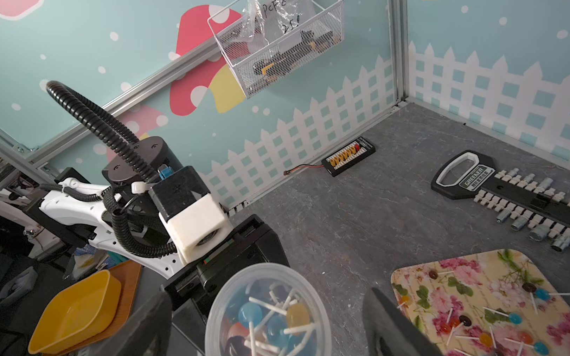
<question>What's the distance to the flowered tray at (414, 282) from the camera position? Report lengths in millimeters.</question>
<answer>Estimated at 469 millimeters.</answer>
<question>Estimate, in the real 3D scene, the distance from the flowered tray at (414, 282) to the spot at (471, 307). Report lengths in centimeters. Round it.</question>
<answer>8 centimeters or so.</answer>
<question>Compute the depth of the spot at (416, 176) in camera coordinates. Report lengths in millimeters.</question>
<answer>It's 617 millimeters away.</answer>
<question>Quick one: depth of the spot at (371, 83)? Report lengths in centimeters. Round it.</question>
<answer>Roughly 81 centimeters.</answer>
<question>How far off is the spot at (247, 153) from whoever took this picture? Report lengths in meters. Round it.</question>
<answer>It's 0.76 meters away.</answer>
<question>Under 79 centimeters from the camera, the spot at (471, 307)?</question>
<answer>Yes</answer>
